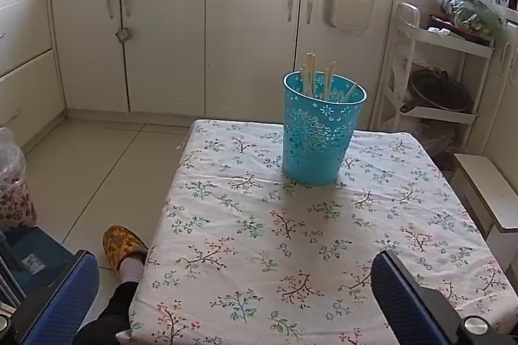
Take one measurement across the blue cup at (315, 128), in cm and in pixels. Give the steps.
True size ≈ 10.7 cm
Edges: (283, 126), (352, 132)
Size in the image = sqrt((352 - 283)^2 + (132 - 126)^2) = 69 px
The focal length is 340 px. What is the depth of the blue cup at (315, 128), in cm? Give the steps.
Distance from the camera = focal length * true size / size in the image = 340 * 10.7 / 69 = 52.7 cm
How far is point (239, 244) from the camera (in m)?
0.43
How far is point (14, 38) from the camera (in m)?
1.10
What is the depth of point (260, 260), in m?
0.41
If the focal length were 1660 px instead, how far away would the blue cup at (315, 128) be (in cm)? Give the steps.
Distance from the camera = focal length * true size / size in the image = 1660 * 10.7 / 69 = 257.4 cm
